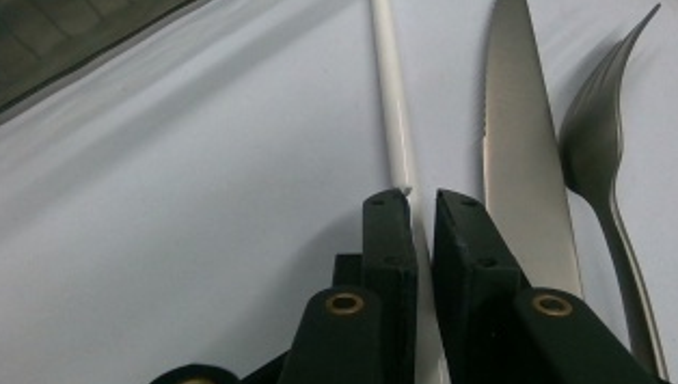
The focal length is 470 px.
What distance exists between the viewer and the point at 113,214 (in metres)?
0.120

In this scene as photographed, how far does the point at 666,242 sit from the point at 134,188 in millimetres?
136

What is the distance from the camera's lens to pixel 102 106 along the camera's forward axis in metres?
0.135

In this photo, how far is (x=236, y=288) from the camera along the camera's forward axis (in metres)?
0.111

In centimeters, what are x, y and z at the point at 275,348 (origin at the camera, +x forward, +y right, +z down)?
(10.5, -1.4, 3.5)

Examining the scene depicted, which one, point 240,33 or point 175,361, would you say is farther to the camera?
point 240,33

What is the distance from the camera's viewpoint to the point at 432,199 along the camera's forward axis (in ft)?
0.343

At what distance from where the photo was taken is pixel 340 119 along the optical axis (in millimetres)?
131

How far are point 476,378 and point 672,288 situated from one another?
6.7 cm

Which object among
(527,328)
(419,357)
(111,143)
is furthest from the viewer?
(111,143)

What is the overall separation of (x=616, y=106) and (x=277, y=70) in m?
0.091

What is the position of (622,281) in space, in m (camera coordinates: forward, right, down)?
(0.102, 0.065, 0.021)

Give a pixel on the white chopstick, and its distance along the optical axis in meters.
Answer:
[389,104], 0.131 meters

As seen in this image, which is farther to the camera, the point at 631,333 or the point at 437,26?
the point at 437,26

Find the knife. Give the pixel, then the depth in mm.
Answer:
(521, 145), 123 mm

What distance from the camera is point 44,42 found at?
4.88 inches

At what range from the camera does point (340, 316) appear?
0.066m

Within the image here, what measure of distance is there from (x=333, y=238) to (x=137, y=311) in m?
0.048

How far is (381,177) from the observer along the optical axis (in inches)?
4.78
